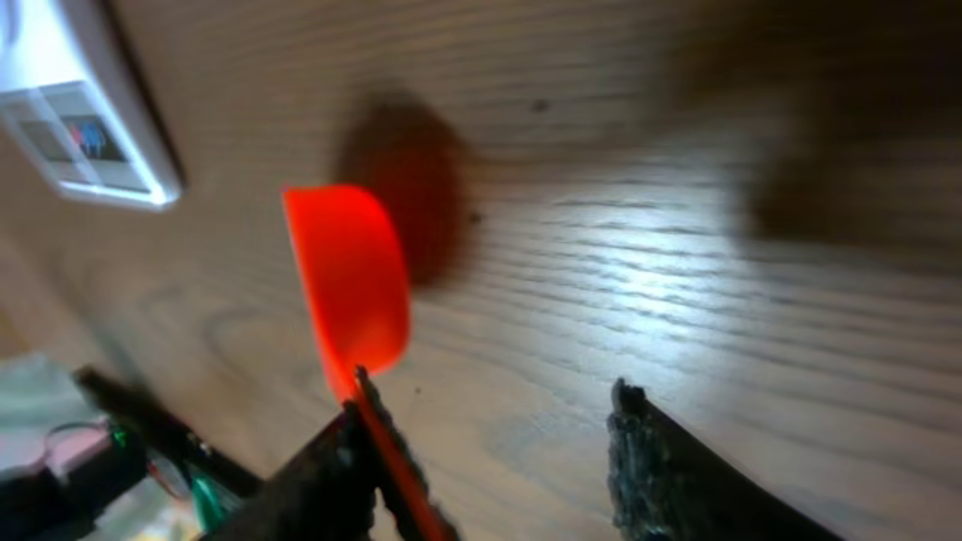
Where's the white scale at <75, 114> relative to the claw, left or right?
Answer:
left
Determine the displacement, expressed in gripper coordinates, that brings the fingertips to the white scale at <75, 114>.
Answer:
Left: 7.6in / up: 1.6in / forward: 6.6in.
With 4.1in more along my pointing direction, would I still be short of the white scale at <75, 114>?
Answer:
Yep.
